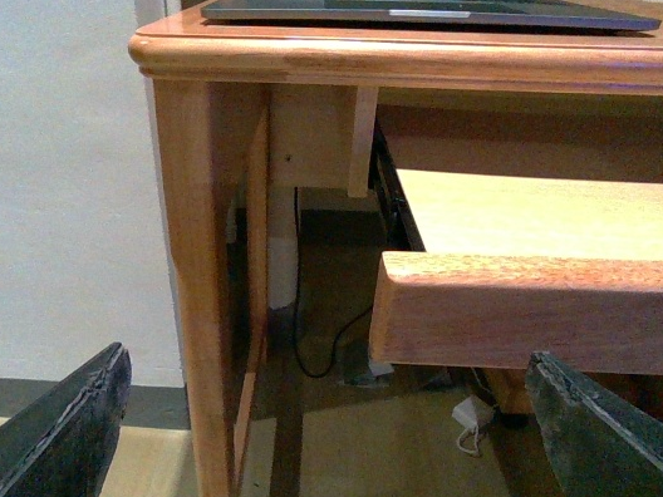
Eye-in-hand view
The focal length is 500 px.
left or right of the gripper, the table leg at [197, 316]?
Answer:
left
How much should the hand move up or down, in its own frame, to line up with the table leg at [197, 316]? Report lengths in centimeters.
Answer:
down by 18.7 centimeters
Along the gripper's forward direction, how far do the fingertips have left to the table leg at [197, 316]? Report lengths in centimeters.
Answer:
around 27.1 centimeters
